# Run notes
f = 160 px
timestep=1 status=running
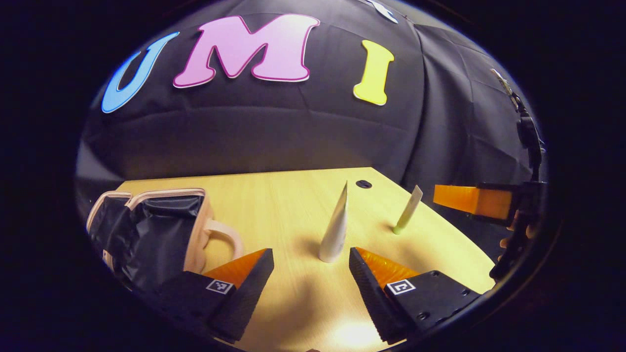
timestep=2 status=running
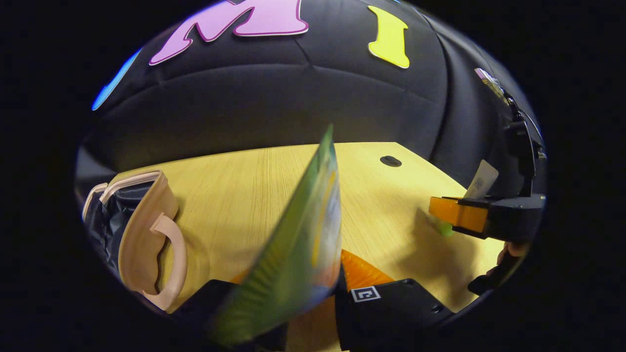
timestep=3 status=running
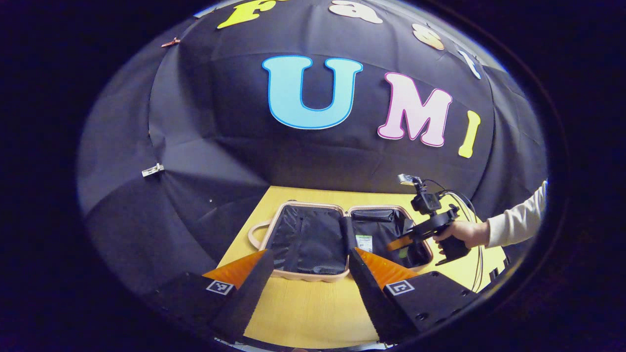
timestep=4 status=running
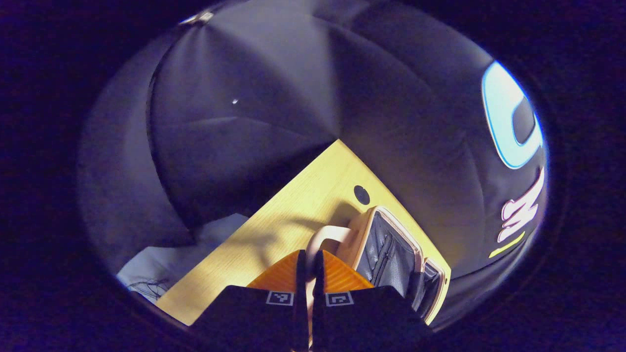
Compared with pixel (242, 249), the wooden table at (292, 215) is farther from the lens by 0.068 meters.
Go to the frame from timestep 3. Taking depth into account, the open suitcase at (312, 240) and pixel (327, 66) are 0.602 meters apart.
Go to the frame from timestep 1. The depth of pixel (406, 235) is 0.297 meters.
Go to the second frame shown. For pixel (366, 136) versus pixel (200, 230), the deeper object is pixel (366, 136).
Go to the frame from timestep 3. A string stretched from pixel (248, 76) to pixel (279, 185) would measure 0.530 meters.
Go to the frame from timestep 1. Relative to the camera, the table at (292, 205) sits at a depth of 0.372 meters.
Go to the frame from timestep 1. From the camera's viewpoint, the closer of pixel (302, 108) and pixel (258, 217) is pixel (258, 217).
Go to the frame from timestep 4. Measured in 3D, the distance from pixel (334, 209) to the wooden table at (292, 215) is 0.090 meters.
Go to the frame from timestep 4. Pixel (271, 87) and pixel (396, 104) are 0.236 meters apart.
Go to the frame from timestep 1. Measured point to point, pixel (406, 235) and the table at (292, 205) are 0.287 meters apart.
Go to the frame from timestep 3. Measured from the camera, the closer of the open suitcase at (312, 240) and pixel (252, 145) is the open suitcase at (312, 240).
